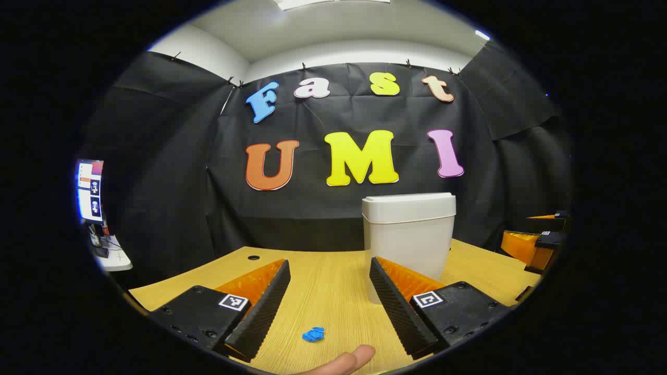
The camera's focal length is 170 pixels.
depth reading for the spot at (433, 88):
0.713 metres
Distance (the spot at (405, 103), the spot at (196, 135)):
1.236 metres
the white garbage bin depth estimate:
0.263 metres
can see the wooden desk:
yes
